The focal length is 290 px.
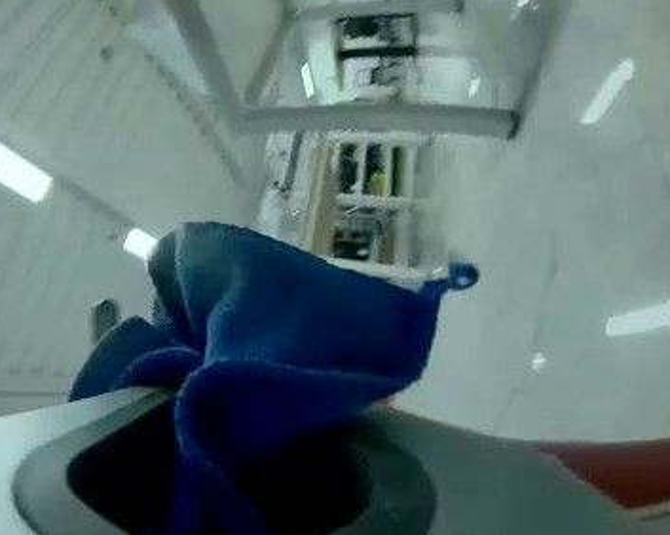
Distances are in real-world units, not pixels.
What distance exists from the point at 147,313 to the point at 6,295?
5.818ft

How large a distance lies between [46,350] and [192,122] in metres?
3.226

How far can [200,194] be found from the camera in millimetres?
3645

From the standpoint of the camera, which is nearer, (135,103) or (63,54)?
(63,54)

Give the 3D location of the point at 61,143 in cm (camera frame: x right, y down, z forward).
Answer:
(-213.9, -103.5, 150.3)

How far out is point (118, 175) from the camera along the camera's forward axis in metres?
2.192

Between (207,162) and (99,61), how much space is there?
2.119 meters

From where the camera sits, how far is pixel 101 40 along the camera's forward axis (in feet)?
5.179

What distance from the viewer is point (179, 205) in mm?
3247

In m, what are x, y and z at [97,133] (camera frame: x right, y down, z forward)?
(-2.064, -1.244, 1.842)

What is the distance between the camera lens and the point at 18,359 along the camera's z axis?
4.486ft

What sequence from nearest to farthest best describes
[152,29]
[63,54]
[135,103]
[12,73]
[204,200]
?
[152,29] < [12,73] < [63,54] < [135,103] < [204,200]

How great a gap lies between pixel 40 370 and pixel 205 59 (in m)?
2.877

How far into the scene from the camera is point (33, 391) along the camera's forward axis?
4.484ft

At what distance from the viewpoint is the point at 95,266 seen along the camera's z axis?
2.111m

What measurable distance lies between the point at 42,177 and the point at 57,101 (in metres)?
0.805

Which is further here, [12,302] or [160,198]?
[160,198]

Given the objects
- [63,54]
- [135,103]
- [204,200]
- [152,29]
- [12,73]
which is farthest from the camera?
[204,200]

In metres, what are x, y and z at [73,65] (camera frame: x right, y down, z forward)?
(-2.031, -1.735, 1.389)

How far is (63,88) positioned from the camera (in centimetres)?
137.6

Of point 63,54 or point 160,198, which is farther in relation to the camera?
point 160,198

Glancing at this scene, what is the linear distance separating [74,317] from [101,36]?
275.3 centimetres

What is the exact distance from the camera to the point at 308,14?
3.164ft
